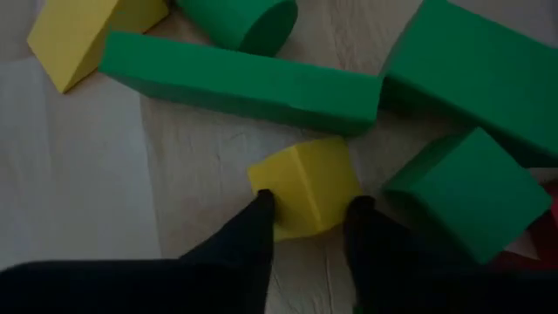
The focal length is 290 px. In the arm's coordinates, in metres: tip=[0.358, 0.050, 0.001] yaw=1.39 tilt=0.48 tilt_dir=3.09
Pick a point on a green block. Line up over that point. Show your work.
Green block: at (233, 82)
Going straight down, the gripper lands at: (308, 206)
Error right in the image ≈ -0.023 m
Error up in the image ≈ 0.037 m
Image right, in the arm's axes = (cos(yaw), sin(yaw)) = (cos(1.39), sin(1.39)) = (0.180, 0.984)
Image up, in the arm's axes = (-sin(yaw), cos(yaw)) = (-0.984, 0.180)
Move = error right · image right + error up · image up = -0.023 · (0.180, 0.984) + 0.037 · (-0.984, 0.180) = (-0.041, -0.016) m
Goal = tip + move = (0.358, 0.050) + (-0.041, -0.016) = (0.317, 0.034) m
Length of the move = √((-0.041)² + (-0.016)²) = 0.044 m
Lined up before the move (within 0.02 m)? 0.044 ≥ 0.02, so no
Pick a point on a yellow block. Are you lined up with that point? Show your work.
Yellow block: at (307, 174)
Going straight down, the gripper lands at: (308, 206)
Error right in the image ≈ -0.001 m
Error up in the image ≈ 0.011 m
Image right, in the arm's axes = (cos(yaw), sin(yaw)) = (cos(1.39), sin(1.39)) = (0.180, 0.984)
Image up, in the arm's axes = (-sin(yaw), cos(yaw)) = (-0.984, 0.180)
Move = error right · image right + error up · image up = -0.001 · (0.180, 0.984) + 0.011 · (-0.984, 0.180) = (-0.011, 0.001) m
Goal = tip + move = (0.358, 0.050) + (-0.011, 0.001) = (0.347, 0.051) m
Length of the move = √((-0.011)² + 0.001²) = 0.011 m
Lined up (within 0.02 m)? 0.011 < 0.02, so yes
